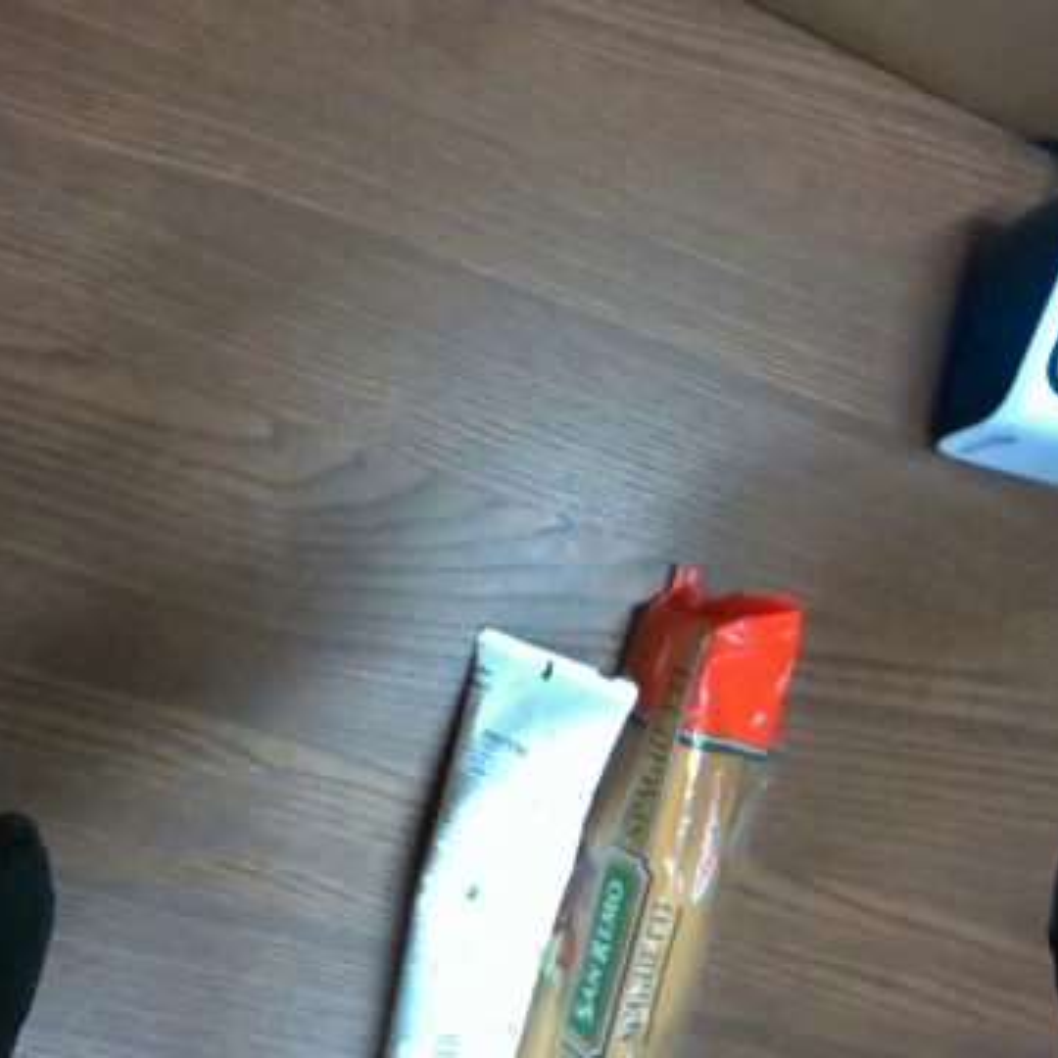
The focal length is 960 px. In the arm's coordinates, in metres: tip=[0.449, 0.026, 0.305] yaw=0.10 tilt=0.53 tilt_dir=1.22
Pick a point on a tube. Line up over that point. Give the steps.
Tube: at (548, 709)
Spot straight below the gripper: (346, 625)
Gap right in the image ≈ 0.077 m
Gap up in the image ≈ -0.031 m
Image right, in the arm's axes = (cos(yaw), sin(yaw)) = (cos(0.10), sin(0.10)) = (0.995, 0.100)
Image up, in the arm's axes = (-sin(yaw), cos(yaw)) = (-0.100, 0.995)
Move = gap right × image right + gap up × image up = 0.077 × (0.995, 0.100) + (-0.031) × (-0.100, 0.995) = (0.080, -0.023) m
New position = tip + move = (0.449, 0.026) + (0.080, -0.023) = (0.529, 0.003) m
Distance to move = √(0.080² + (-0.023)²) = 0.083 m
Lined up before moving (within 0.02 m)? 0.083 ≥ 0.02, so no
